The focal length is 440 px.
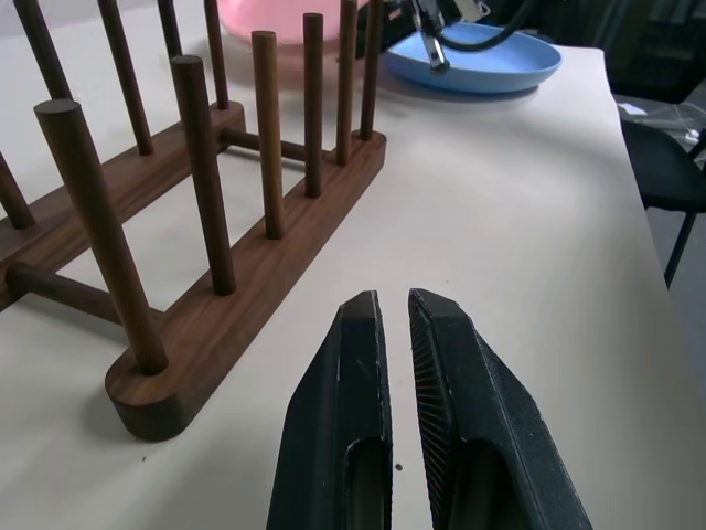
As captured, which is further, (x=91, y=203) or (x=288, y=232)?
(x=288, y=232)

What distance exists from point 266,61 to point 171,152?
0.127 m

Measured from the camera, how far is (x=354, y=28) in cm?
20.7

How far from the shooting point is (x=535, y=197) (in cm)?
27.1

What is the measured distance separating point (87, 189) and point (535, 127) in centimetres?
35.1

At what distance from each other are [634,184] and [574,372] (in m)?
0.194

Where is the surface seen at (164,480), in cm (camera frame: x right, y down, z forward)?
(-5.4, 6.3, 12.6)

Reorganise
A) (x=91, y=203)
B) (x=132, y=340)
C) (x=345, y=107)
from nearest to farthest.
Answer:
(x=91, y=203), (x=132, y=340), (x=345, y=107)

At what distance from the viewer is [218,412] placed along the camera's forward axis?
0.145 metres

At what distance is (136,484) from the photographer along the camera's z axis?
125 mm

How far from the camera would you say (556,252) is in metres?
0.228

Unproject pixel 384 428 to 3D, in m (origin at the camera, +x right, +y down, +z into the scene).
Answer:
(0.004, 0.023, 0.061)

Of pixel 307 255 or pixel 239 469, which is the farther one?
pixel 307 255

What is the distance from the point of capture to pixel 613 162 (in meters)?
0.321

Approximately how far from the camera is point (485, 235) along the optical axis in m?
0.234

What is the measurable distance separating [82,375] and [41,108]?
3.94 inches

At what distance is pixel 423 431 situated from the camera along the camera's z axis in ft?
0.265

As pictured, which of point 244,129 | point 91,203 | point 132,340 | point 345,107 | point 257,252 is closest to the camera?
point 91,203

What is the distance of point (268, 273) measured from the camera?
0.172 meters

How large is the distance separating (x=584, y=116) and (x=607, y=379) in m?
0.309

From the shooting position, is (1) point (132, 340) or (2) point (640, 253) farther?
(2) point (640, 253)

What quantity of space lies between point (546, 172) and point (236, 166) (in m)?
0.206

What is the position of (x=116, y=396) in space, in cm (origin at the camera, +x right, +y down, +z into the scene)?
(-6.9, 3.9, 12.7)
